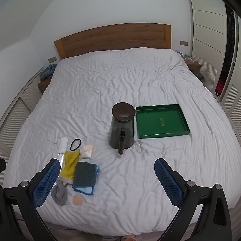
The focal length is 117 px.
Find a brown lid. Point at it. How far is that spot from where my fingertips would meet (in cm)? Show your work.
Where the fingertips would meet: pixel (108, 156), depth ~ 12.9 cm
Brown lid: pixel (123, 111), depth ~ 43.4 cm
Ahead = object depth - fingertip depth = 43.4 - 12.9 = 30.5 cm
Right of the fingertips ~ 5.9 cm
Down from the fingertips ~ -8.4 cm
Straight-line distance = sqrt(ahead**2 + right**2 + down**2) = sqrt(30.5**2 + 5.9**2 + (-8.4)**2) = 32.2 cm
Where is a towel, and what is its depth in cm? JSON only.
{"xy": [85, 178], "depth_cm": 47.8}
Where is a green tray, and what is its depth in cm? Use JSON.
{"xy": [161, 121], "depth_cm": 60.7}
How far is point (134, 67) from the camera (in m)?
1.042
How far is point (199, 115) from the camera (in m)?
0.560
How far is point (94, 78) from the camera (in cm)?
103.3
